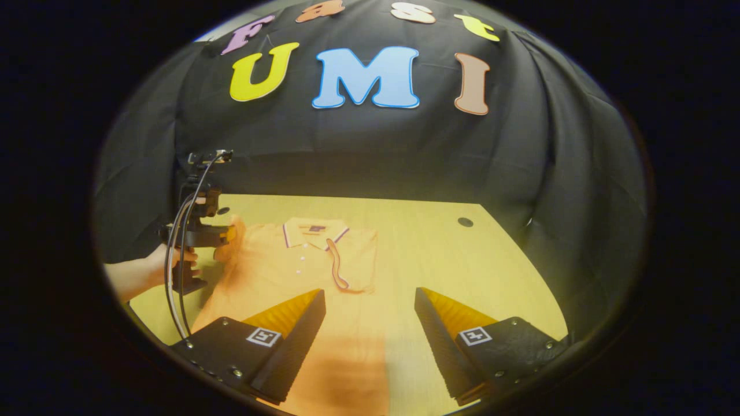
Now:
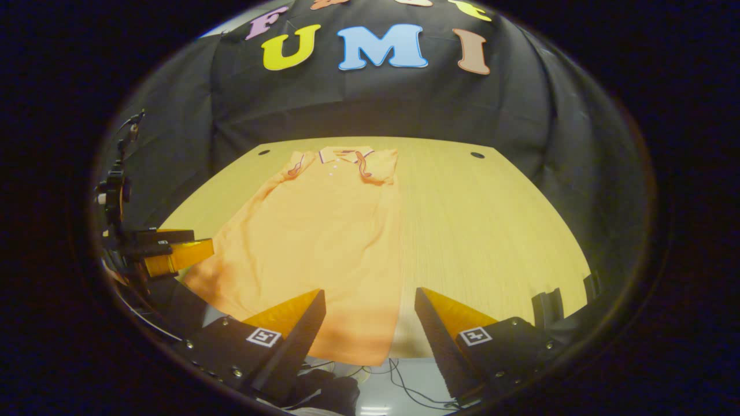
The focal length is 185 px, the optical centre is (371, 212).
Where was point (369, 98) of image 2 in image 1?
[344, 149]
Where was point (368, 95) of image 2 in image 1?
[343, 145]
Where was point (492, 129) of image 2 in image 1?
[482, 183]
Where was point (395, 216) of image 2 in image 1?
[380, 343]
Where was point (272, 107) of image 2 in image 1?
[234, 150]
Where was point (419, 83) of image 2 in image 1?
[405, 130]
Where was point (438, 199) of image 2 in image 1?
hidden
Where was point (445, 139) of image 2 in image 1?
[429, 198]
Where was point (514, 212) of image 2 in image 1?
[508, 308]
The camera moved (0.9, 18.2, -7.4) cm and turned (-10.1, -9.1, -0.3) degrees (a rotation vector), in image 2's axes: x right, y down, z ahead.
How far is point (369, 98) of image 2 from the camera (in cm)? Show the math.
Same point in image 1: (344, 149)
Lens distortion: too large to triangulate
Estimated depth ≈ 60.8 cm
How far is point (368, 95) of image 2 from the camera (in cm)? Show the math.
Same point in image 1: (343, 145)
Lens distortion: too large to triangulate
Estimated depth ≈ 60.0 cm
